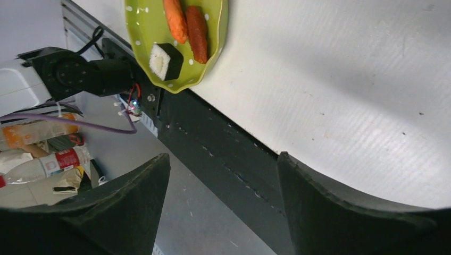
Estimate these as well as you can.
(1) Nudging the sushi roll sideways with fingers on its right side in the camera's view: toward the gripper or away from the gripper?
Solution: Away from the gripper.
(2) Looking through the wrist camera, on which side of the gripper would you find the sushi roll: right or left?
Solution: Left.
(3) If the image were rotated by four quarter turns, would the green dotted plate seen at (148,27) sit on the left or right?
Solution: Left.
